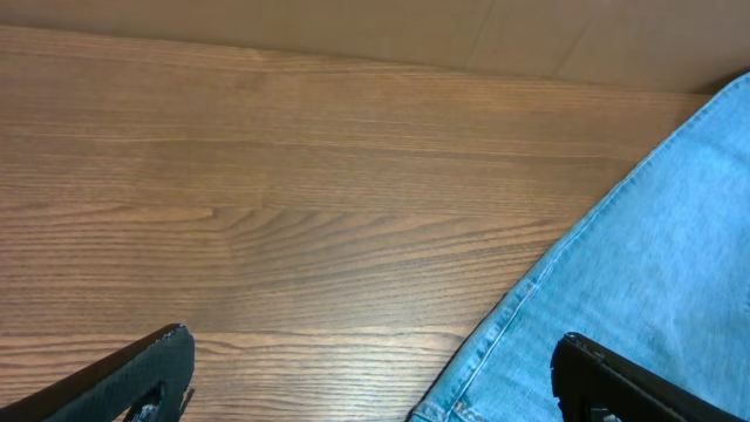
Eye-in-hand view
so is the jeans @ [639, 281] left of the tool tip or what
No
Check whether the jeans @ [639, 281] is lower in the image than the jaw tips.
No.
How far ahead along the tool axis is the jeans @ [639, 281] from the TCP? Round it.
I'd say 27 centimeters.
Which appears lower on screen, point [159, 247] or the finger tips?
The finger tips are lower in the photo.
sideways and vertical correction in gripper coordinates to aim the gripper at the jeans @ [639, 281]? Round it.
It's 29 centimeters to the right and 18 centimeters down.
